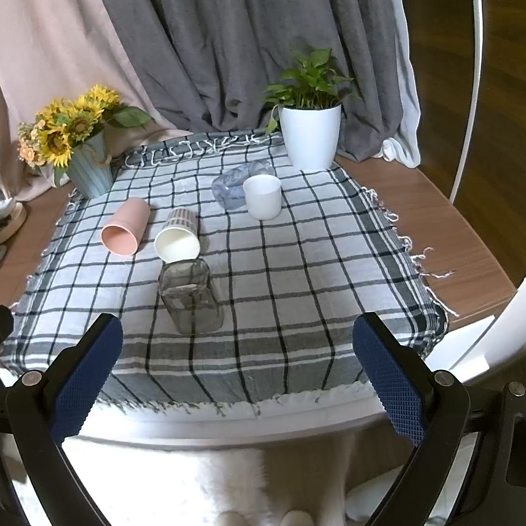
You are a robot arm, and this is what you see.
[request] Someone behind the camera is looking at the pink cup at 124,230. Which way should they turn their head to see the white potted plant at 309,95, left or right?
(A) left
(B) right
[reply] (B) right
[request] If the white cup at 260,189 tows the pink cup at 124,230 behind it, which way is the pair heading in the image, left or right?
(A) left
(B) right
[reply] (B) right
